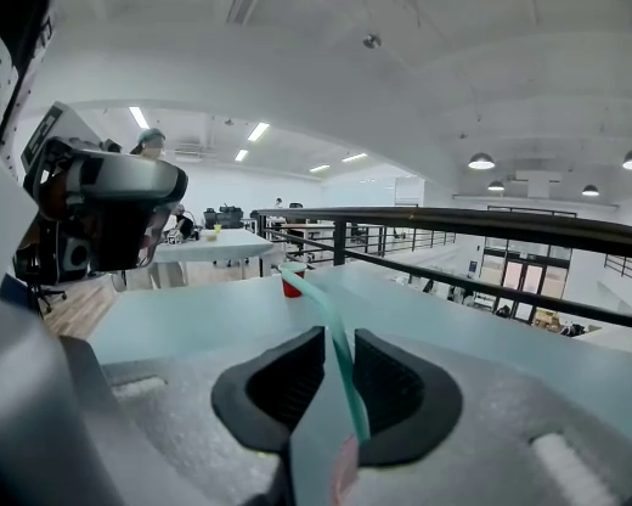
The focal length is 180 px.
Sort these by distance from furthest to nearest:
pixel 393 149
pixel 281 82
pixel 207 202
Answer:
pixel 207 202 → pixel 393 149 → pixel 281 82

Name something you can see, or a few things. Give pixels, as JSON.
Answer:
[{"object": "red cup", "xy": [294, 282]}, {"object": "straw", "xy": [343, 352]}]

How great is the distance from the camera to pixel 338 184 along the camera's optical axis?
6.62 metres

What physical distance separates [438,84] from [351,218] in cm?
409.7

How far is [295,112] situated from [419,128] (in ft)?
11.18

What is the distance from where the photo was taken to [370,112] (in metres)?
2.78

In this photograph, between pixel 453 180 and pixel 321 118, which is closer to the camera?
pixel 321 118

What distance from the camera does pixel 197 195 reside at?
613.4cm

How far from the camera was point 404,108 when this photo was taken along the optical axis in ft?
10.30

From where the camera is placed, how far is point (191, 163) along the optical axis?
18.567 ft

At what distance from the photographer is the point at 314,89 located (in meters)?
2.18

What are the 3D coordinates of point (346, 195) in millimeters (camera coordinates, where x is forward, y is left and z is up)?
(6415, -1112, 2104)

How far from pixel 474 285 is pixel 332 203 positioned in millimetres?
6515

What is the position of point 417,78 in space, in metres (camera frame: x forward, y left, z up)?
(2.350, -1.895, 3.378)

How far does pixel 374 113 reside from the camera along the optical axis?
2835 mm

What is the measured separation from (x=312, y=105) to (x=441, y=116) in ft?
11.43

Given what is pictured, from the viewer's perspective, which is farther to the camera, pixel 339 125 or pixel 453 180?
pixel 453 180

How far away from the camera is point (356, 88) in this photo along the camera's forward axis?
8.100 feet
